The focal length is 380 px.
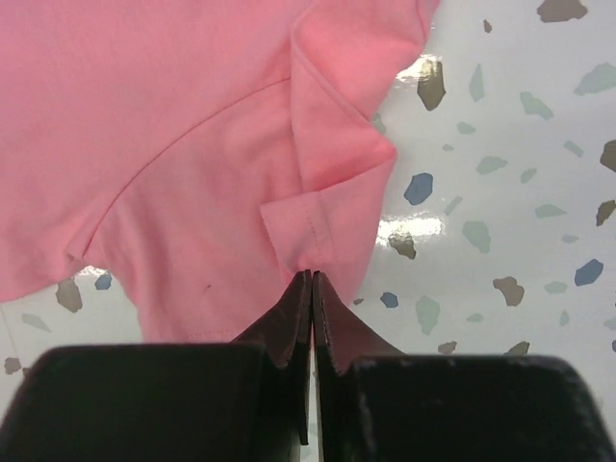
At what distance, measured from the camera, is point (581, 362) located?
20.4 centimetres

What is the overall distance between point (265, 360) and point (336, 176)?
0.447 ft

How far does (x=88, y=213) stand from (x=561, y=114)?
8.69 inches

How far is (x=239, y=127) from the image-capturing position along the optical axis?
164 millimetres

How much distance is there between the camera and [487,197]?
179mm

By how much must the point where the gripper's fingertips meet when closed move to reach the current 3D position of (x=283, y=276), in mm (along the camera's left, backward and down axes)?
(13, -26, 0)

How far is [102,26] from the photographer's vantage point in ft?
0.50

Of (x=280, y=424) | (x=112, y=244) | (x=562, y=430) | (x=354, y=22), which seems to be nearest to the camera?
(x=562, y=430)

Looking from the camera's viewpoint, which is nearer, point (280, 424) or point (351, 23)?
point (280, 424)

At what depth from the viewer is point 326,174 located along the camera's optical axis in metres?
0.17

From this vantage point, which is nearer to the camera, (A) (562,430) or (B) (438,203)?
(A) (562,430)

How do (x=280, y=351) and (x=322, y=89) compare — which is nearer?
(x=280, y=351)

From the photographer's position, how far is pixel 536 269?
189mm

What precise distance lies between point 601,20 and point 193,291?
8.54 inches

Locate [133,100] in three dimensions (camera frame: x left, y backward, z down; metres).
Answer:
(0.078, -0.161, -0.058)

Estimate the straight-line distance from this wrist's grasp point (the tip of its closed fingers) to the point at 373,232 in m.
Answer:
0.04

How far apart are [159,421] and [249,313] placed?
0.16 meters

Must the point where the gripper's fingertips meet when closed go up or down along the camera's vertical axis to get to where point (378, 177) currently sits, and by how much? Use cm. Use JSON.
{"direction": "up", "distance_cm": 4.4}

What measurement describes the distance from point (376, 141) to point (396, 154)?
10 mm

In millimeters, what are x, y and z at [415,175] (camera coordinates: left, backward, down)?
(-46, -175, -28)

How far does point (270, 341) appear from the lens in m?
0.08

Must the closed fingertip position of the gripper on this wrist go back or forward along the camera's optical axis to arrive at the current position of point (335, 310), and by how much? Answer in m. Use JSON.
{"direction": "back", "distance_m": 0.046}

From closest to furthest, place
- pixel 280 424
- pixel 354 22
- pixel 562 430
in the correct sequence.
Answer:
pixel 562 430
pixel 280 424
pixel 354 22

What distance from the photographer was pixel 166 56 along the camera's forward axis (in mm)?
157

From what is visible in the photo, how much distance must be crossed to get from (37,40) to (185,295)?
0.12 meters

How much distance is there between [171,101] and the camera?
0.530 ft

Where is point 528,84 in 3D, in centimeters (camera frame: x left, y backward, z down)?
(-9.4, -16.6, -6.8)
